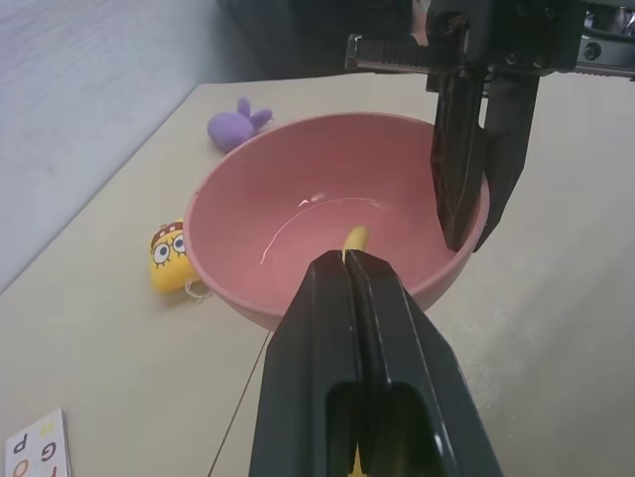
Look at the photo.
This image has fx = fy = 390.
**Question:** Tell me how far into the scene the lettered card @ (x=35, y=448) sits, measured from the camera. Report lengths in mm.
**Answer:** 301

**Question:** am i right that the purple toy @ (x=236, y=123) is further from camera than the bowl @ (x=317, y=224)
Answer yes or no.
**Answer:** yes

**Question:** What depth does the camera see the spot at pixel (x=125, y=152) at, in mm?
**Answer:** 643

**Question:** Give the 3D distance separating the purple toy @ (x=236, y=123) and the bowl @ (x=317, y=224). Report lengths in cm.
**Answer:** 39.4

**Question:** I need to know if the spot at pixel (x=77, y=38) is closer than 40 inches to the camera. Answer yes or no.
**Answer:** yes

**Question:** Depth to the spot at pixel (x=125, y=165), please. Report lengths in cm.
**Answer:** 62.8

